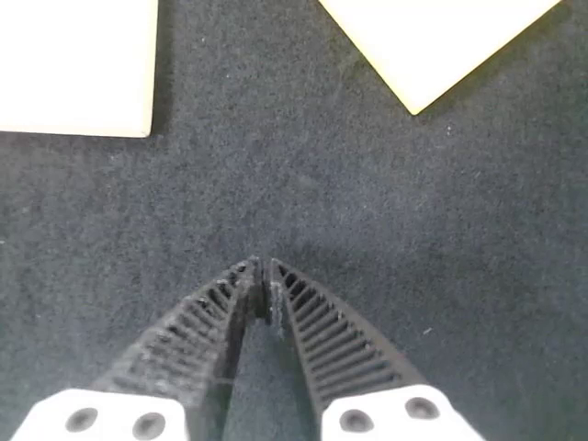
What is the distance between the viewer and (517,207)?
14.9cm

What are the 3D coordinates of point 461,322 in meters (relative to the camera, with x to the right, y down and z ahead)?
(0.059, 0.037, 0.143)

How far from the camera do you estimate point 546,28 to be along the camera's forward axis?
152 millimetres

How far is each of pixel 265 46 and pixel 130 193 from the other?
0.070 metres

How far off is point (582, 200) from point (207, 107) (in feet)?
0.451

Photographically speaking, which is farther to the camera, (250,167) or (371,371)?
(250,167)

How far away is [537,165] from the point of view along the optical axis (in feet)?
0.491

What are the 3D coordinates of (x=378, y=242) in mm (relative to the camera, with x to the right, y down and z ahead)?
(31, 10, 144)

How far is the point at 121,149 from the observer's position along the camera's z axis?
144 millimetres

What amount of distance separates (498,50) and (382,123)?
50 millimetres

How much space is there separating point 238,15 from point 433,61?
7.1 cm

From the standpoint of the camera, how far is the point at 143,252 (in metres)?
0.136

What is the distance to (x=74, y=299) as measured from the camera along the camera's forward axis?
0.439ft

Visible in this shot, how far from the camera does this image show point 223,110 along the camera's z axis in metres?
0.147

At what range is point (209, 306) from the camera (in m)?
0.106

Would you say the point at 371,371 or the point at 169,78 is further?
the point at 169,78

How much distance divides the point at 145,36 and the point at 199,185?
0.055 metres

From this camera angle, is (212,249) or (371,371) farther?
(212,249)

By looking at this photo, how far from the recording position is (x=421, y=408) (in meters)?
0.078

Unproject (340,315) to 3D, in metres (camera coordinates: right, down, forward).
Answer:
(0.013, 0.025, 0.103)
